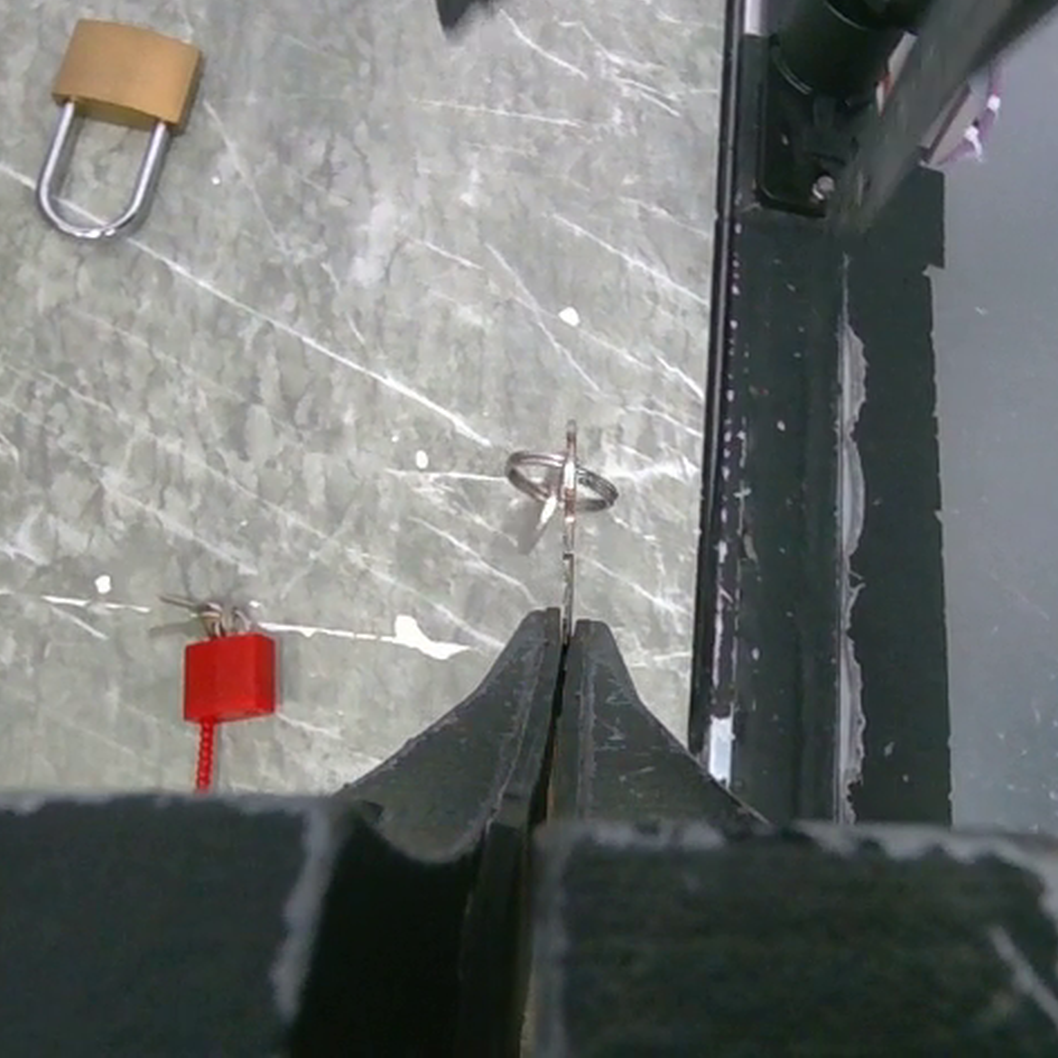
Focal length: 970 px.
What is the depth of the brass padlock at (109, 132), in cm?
45.0
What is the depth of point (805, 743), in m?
0.44
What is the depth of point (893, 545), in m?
0.48
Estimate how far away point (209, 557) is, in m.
0.41
